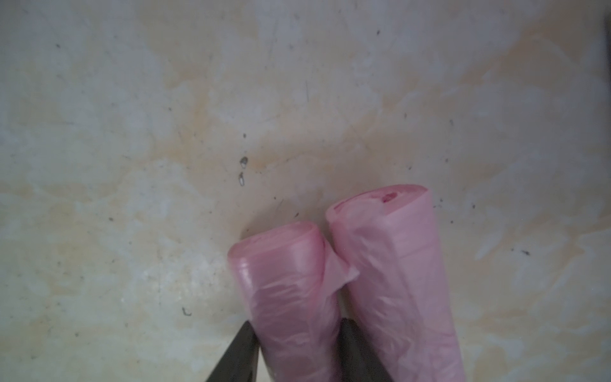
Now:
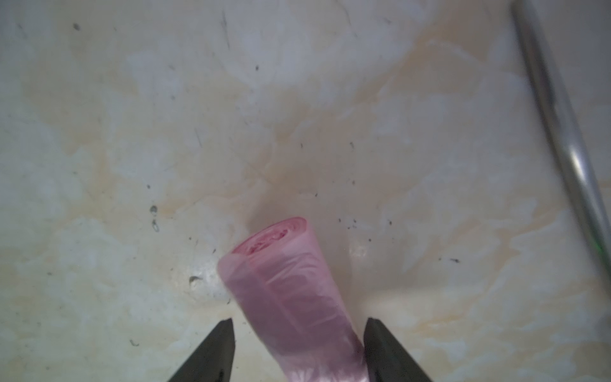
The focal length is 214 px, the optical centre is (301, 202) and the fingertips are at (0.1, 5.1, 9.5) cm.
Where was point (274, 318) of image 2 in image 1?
[391, 278]
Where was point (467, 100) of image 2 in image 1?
[558, 97]
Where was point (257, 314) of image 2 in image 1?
[372, 273]
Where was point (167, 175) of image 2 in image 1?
[266, 126]
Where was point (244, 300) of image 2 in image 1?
[363, 254]
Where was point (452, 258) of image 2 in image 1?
[524, 250]
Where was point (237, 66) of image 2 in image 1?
[360, 26]
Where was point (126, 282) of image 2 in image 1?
[194, 239]
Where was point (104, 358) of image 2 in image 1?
[148, 327]
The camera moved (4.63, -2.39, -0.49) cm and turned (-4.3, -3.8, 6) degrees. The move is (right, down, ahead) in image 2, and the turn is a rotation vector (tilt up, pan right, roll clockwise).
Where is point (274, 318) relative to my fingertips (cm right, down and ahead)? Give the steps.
Same point in image 1: (391, 278)
Lens distortion: small
With the camera's turn undone = (391, 278) rotated by (4.3, 3.8, -6) degrees = (413, 252)
Shift in x = 413 - 274 = 139 px
Pixels from centre = 413 - 301 = 112 px
Depth = (focal length * move right - pixels from centre * move ahead) / shift = (214 * 4.63 - 112 * (-0.49)) / 139 = (990.82 - (-54.88)) / 139 = 1045.7 / 139 = 7.5 cm
Right of the camera ~ -0.9 cm
Down from the camera ~ 3.8 cm
Offset = (right, down, depth) - fingertips = (-0.9, 3.8, 7.5) - (0.1, 5.1, 9.5) = (-1.0, -1.3, -2.0) cm
If I closed now, would that point be between the fingertips? no
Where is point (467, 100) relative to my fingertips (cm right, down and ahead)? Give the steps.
Same point in image 1: (558, 97)
Lens distortion: small
With the camera's turn undone = (558, 97) rotated by (4.3, 3.8, -6) degrees = (595, 34)
Shift in x = 595 - 467 = 128 px
Pixels from centre = 595 - 301 = 294 px
Depth = (focal length * move right - pixels from centre * move ahead) / shift = (214 * 4.63 - 294 * (-0.49)) / 128 = (990.82 - (-144.06)) / 128 = 1134.88 / 128 = 8.9 cm
Right of the camera ~ 6.9 cm
Down from the camera ~ -4.0 cm
Offset = (right, down, depth) - fingertips = (6.9, -4.0, 8.9) - (0.1, 5.1, 9.5) = (6.8, -9.1, -0.6) cm
If I closed now, would that point be between the fingertips? no
